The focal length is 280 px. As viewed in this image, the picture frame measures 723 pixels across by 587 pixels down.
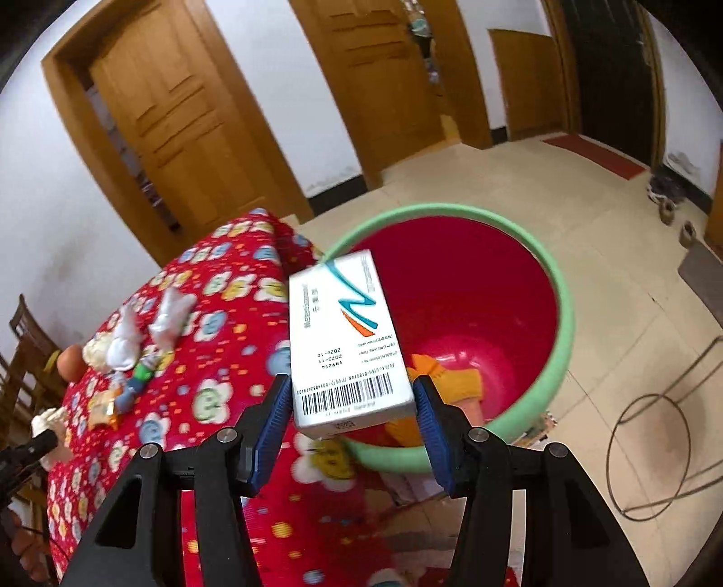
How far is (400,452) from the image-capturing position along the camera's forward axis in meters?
0.14

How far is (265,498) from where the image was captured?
0.12 metres

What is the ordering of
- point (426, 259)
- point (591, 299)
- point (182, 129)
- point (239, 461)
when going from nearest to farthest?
point (239, 461), point (426, 259), point (591, 299), point (182, 129)

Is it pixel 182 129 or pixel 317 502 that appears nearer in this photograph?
pixel 317 502

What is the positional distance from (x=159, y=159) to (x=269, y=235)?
167.7cm

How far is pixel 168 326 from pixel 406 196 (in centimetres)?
139.9

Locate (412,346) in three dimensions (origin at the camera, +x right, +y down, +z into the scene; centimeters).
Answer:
(8.6, 5.6, 41.6)

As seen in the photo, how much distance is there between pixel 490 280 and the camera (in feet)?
0.92

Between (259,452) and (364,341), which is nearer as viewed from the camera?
(259,452)

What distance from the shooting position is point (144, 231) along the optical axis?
1.21m

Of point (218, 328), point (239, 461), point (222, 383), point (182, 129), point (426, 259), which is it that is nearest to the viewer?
point (239, 461)

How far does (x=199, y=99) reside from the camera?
1046mm

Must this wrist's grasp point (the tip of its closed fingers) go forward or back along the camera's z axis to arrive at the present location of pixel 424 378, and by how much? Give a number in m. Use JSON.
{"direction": "back", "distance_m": 0.025}

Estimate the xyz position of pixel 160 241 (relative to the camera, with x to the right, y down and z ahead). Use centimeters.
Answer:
(-117.7, -40.6, 135.0)

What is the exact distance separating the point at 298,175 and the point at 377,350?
1.49 m

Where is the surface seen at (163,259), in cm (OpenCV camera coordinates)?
(-115.2, -29.8, 137.0)

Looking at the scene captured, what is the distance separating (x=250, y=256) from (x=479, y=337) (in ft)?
1.09

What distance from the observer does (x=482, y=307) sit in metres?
0.33

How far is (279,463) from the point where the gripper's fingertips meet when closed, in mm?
64

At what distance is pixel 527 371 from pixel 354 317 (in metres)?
0.27

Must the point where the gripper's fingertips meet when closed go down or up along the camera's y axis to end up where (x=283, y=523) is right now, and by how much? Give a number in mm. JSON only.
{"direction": "down", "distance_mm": 72}

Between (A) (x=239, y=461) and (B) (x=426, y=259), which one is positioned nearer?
(A) (x=239, y=461)

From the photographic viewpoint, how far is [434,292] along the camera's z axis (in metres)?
0.34

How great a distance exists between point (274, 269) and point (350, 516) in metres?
0.23

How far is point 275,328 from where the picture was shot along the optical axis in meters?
0.20

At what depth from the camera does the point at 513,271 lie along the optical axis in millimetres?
235

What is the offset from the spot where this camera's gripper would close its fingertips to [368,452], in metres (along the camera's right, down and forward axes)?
(0.006, 0.045, 0.015)
